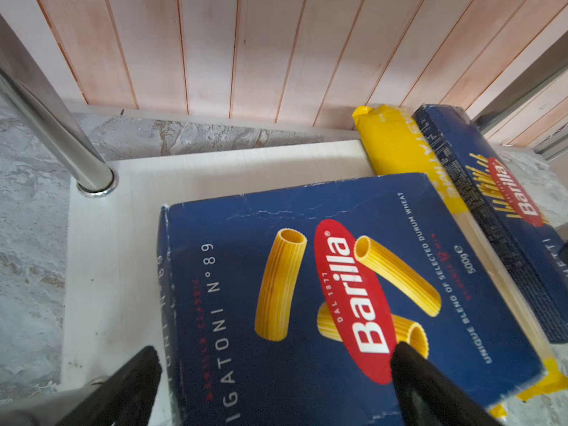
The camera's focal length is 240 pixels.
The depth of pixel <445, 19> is 0.33 meters.
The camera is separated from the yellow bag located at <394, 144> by 0.28 meters.
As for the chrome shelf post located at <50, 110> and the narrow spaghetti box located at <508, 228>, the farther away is the narrow spaghetti box.
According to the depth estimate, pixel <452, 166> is 0.29 meters from the camera.
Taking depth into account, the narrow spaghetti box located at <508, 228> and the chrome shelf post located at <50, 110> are 0.39 meters apart.
